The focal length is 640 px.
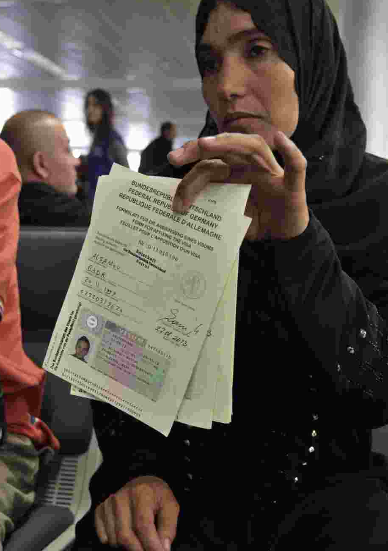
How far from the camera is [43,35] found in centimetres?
943

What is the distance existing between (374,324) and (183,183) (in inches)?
12.3

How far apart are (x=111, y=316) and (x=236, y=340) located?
22cm

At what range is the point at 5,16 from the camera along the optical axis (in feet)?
27.7

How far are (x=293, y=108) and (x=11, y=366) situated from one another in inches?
27.0

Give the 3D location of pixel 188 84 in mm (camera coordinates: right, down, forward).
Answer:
(-101, -3806, 12567)

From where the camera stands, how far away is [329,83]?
98 centimetres

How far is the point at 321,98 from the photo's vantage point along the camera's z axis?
98 cm

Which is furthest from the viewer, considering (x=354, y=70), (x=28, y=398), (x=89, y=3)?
(x=89, y=3)

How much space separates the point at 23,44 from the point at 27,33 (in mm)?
932

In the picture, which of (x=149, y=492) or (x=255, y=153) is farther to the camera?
(x=149, y=492)

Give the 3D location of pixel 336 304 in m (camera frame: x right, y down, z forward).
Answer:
(0.17, 0.03, 0.77)

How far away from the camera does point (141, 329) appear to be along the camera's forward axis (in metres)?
0.74

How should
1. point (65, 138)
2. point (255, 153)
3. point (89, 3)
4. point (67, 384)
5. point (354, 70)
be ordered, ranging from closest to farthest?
1. point (255, 153)
2. point (67, 384)
3. point (65, 138)
4. point (354, 70)
5. point (89, 3)

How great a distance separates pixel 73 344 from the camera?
2.52ft

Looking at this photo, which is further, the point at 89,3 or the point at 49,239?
the point at 89,3

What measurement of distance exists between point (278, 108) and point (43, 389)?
930 millimetres

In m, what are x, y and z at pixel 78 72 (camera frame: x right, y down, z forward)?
(-2.26, -3.97, 12.32)

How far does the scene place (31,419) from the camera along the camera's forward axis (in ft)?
4.14

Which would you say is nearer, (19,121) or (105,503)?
(105,503)

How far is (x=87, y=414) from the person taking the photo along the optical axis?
1.45 m

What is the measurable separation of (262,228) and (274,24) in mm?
302

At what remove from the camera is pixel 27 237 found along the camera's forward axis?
5.54ft
